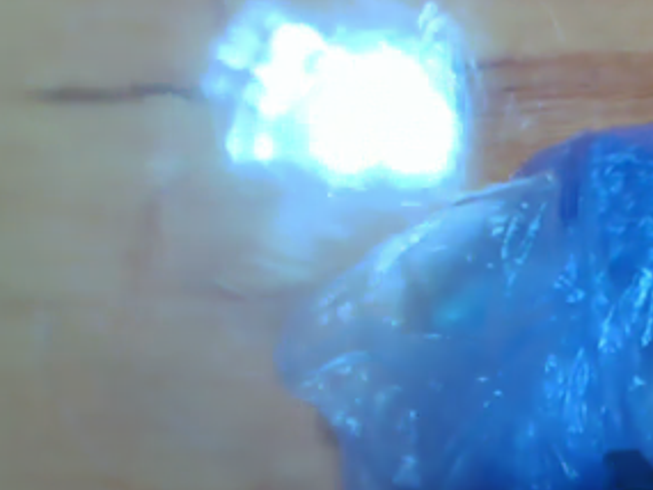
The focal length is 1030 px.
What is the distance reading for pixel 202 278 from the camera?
35.0cm

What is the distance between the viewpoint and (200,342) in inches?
13.76

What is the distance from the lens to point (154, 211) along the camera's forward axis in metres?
0.351

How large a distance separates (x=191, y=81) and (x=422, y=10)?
0.080 m

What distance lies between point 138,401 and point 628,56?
20.1 centimetres

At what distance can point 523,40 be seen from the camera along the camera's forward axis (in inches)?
13.71

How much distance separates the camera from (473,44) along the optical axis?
1.144 feet

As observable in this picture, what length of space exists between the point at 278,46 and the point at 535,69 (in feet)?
0.285

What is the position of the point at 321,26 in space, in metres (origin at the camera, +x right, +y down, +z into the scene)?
(-0.001, -0.073, 0.351)

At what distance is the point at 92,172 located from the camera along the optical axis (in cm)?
35.2

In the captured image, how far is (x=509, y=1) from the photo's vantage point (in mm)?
349

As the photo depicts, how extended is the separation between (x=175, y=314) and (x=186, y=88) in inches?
2.94

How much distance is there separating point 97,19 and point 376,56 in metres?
0.091

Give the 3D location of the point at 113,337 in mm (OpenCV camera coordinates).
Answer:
(-68, 30, 351)

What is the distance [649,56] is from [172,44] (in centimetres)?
16.1

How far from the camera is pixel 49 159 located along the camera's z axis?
0.353 metres

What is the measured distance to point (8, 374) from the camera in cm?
35.2

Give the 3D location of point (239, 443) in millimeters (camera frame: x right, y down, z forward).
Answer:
(-28, 65, 348)
